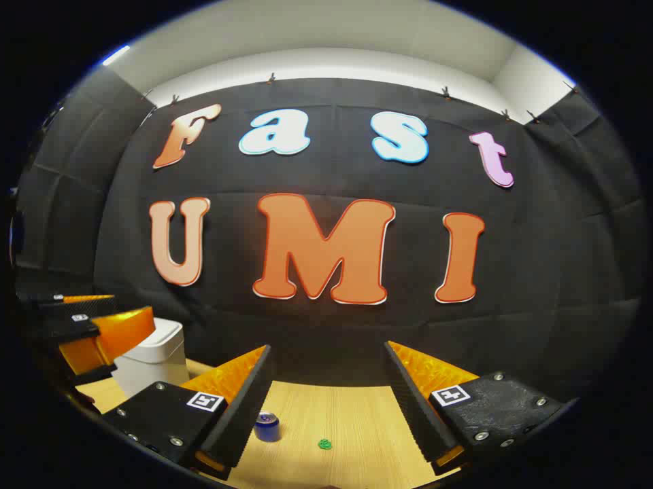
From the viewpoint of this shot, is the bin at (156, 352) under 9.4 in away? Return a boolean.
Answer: false
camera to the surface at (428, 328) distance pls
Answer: 58 cm
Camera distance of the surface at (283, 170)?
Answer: 62 cm
